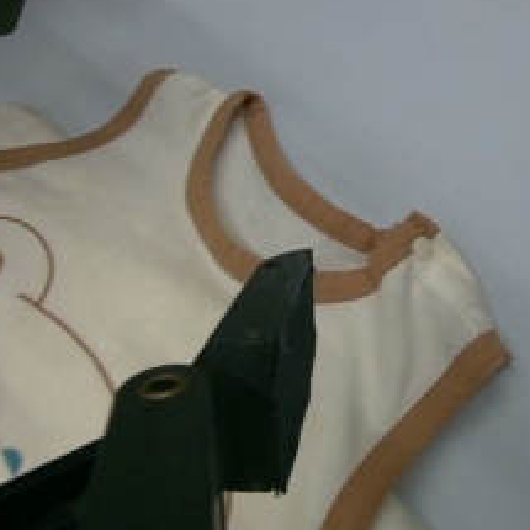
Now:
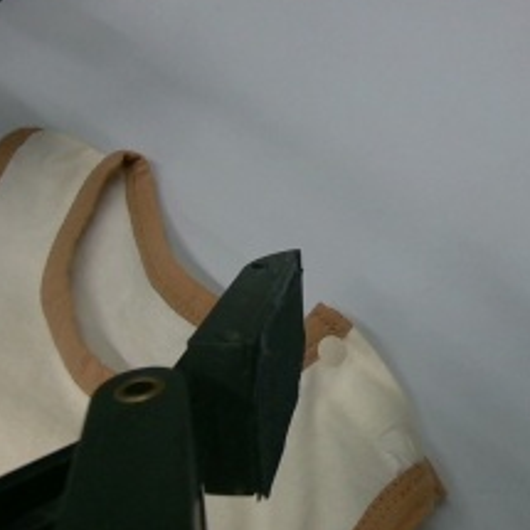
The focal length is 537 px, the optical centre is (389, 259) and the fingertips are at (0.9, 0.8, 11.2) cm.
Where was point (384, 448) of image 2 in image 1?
[466, 317]
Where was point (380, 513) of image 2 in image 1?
[465, 361]
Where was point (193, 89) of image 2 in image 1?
[296, 46]
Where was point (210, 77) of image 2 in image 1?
[311, 34]
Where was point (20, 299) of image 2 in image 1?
[170, 202]
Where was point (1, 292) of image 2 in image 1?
[155, 195]
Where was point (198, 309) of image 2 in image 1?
[316, 213]
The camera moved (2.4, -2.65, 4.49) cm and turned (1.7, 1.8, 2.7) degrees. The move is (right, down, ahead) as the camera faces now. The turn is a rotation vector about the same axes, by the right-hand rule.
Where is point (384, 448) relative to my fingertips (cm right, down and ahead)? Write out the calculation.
Match in image 1: (466, 317)
Lens distortion: small
With the camera's turn undone = (466, 317) rotated by (-1.7, -1.8, -2.7) degrees = (452, 330)
Parallax in y = 330 - 448 = -118 px
Pixels from centre = 330 - 259 = 71 px
Depth = (focal length * move down - pixels from centre * move ahead) / parallax = (537 * (-2.65) - 71 * 4.49) / (-118) = (-1423.05 - 318.79) / (-118) = -1741.84 / (-118) = 14.8 cm
Right of the camera = (x - centre x) * depth / focal length = (384 - 389) * 14.8 / 537 = -0.1 cm
Down from the camera = (y - centre y) * depth / focal length = (448 - 259) * 14.8 / 537 = 5.2 cm
From the fingertips = (right, down, depth) - fingertips = (-0.1, 5.2, 14.8) - (0.9, 0.8, 11.2) = (-1.0, 4.4, 3.6) cm
Would closing now pinch that exact spot? no
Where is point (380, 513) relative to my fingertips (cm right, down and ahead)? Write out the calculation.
Match in image 1: (465, 361)
Lens distortion: small
With the camera's turn undone = (465, 361) rotated by (-1.7, -1.8, -2.7) degrees = (453, 374)
Parallax in y = 374 - 513 = -139 px
Pixels from centre = 374 - 259 = 115 px
Depth = (focal length * move down - pixels from centre * move ahead) / parallax = (537 * (-2.65) - 115 * 4.49) / (-139) = (-1423.05 - 516.35) / (-139) = -1939.4 / (-139) = 14.0 cm
Right of the camera = (x - centre x) * depth / focal length = (380 - 389) * 14.0 / 537 = -0.2 cm
Down from the camera = (y - centre y) * depth / focal length = (513 - 259) * 14.0 / 537 = 6.6 cm
From the fingertips = (right, down, depth) - fingertips = (-0.2, 6.6, 14.0) - (0.9, 0.8, 11.2) = (-1.1, 5.8, 2.8) cm
Would closing now pinch that exact spot? no
